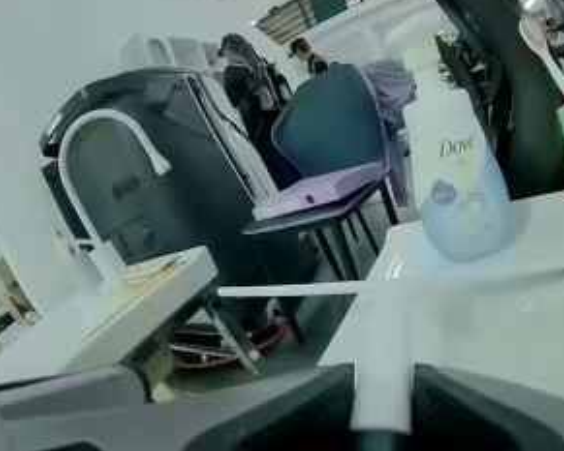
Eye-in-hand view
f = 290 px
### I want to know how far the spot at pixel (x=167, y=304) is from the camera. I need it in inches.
18.6in

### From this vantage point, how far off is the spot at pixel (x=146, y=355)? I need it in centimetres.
44.2cm

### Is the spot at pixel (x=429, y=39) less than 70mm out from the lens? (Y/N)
N

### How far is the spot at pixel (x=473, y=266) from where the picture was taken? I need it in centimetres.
17.2cm

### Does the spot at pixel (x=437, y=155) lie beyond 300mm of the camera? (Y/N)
N

